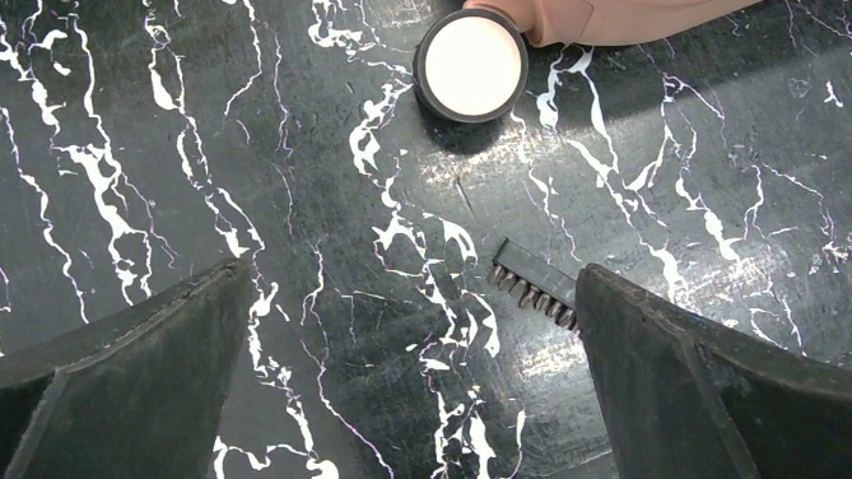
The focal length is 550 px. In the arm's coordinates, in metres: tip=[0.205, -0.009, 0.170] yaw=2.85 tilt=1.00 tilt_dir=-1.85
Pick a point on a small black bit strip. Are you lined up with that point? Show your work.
Small black bit strip: pixel (525, 277)
Where the gripper would land, going straight down: (419, 273)
Error right in the picture ≈ 0.057 m
Error up in the picture ≈ -0.002 m
Picture right, in the arm's axes = (cos(yaw), sin(yaw)) = (cos(2.85), sin(2.85)) = (-0.958, 0.287)
Picture up, in the arm's axes = (-sin(yaw), cos(yaw)) = (-0.287, -0.958)
Move = error right * picture right + error up * picture up = 0.057 * (-0.958, 0.287) + (-0.002) * (-0.287, -0.958) = (-0.054, 0.018) m
New position = tip + move = (0.205, -0.009) + (-0.054, 0.018) = (0.151, 0.009) m
Distance to move = sqrt((-0.054)^2 + 0.018^2) = 0.057 m
Lined up (within 0.02 m)? 0.057 >= 0.02, so no
